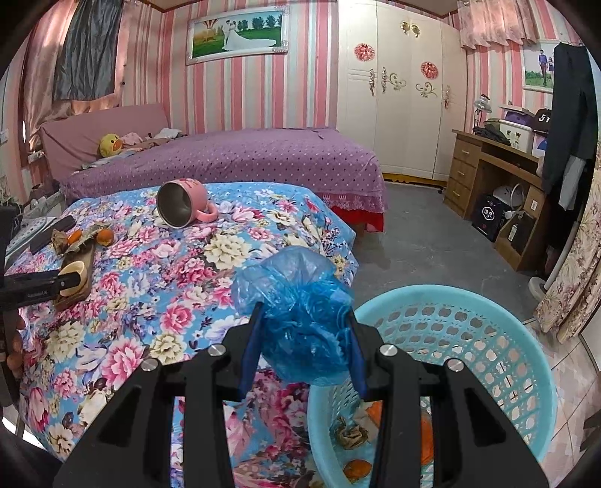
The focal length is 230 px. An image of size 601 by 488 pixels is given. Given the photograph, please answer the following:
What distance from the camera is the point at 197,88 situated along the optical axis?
2282 mm

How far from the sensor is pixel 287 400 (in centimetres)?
13.5

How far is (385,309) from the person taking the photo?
0.21m

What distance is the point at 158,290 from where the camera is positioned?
223 mm

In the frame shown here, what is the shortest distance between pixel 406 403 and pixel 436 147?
283.2cm

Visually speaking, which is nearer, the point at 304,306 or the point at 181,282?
the point at 304,306

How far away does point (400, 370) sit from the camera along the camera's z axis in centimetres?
6.3

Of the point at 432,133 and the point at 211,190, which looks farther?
the point at 432,133

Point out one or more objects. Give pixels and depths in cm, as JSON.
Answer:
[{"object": "light blue basket", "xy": [470, 326], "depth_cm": 21.2}, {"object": "crumpled blue plastic bag", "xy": [301, 319], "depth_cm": 10.1}, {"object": "crumpled paper scrap", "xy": [349, 432], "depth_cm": 24.8}]

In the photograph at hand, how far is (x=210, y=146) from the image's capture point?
1.20 m

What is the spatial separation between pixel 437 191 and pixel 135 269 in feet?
9.00

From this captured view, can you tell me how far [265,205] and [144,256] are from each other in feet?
0.71

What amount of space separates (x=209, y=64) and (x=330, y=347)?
3.34 m

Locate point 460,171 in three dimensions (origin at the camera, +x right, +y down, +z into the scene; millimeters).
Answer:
(1425, -673, 1637)

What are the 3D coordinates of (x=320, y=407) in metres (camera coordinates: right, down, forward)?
(0.012, 0.102, 0.121)

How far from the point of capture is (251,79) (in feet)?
7.50

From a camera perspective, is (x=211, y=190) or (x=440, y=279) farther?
(x=440, y=279)

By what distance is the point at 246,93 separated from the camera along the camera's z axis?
2383 millimetres
